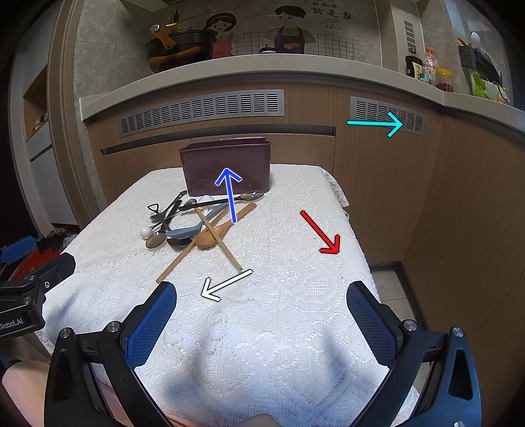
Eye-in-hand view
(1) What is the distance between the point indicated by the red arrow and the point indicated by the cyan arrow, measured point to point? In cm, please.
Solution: 51.7 cm or so.
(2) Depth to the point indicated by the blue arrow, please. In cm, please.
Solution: I'd say 38.4 cm.
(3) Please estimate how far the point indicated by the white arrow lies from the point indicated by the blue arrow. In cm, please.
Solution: About 25.1 cm apart.
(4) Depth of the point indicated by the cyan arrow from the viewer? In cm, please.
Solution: Approximately 46.2 cm.
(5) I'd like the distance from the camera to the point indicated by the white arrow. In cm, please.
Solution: 21.0 cm from the camera.
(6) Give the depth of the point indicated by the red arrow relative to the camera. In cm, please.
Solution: Roughly 25.9 cm.
